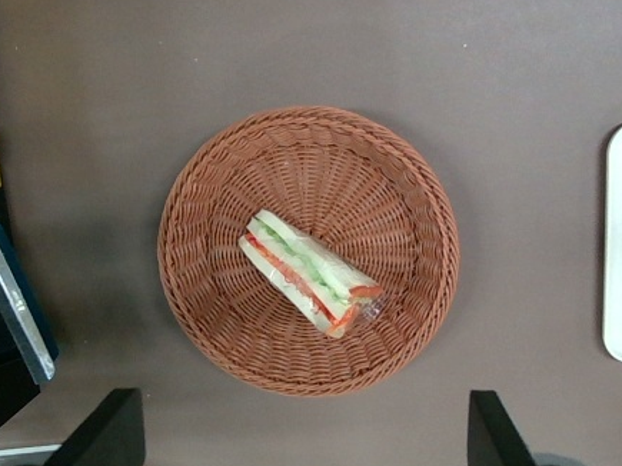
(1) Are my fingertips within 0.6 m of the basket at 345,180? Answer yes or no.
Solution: yes
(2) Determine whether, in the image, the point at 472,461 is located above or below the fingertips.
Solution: below
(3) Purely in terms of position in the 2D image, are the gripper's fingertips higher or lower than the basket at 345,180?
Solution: lower
